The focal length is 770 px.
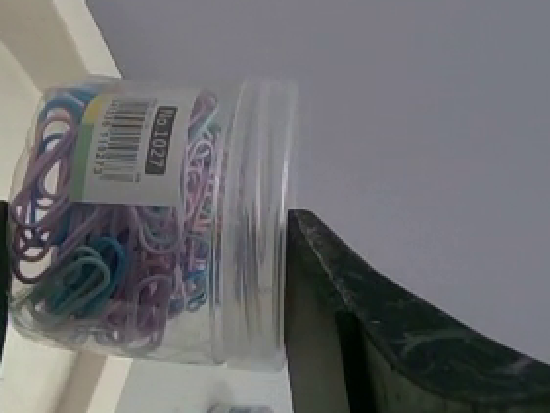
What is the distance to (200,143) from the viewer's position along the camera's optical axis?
138 mm

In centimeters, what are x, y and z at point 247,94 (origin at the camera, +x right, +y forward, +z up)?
(-0.5, 14.5, 2.1)

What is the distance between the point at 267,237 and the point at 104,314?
0.107 feet

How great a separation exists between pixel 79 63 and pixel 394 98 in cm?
47.4

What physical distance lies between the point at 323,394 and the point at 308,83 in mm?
584

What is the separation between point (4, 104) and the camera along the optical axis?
0.223m

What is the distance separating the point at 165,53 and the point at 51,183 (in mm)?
553

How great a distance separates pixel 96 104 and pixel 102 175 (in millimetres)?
17

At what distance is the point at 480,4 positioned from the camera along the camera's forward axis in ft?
1.899

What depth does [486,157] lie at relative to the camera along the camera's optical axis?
28.01 inches

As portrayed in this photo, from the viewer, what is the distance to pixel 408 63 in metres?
0.638

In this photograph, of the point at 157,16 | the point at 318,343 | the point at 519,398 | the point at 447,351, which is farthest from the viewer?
the point at 157,16

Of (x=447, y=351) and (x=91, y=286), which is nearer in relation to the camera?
(x=447, y=351)

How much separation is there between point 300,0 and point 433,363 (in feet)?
1.825

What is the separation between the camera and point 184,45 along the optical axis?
2.176 feet

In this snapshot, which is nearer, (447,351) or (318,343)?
(447,351)

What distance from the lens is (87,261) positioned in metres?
0.138

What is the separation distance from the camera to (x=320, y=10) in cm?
60.8

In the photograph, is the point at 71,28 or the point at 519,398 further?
the point at 71,28

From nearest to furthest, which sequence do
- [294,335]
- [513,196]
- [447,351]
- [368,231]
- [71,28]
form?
[447,351]
[294,335]
[71,28]
[513,196]
[368,231]

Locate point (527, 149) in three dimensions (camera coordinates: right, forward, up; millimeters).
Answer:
(216, 695, 51)

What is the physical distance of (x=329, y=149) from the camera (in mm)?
741

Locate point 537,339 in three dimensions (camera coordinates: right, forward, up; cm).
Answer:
(29.9, 94.8, -15.1)
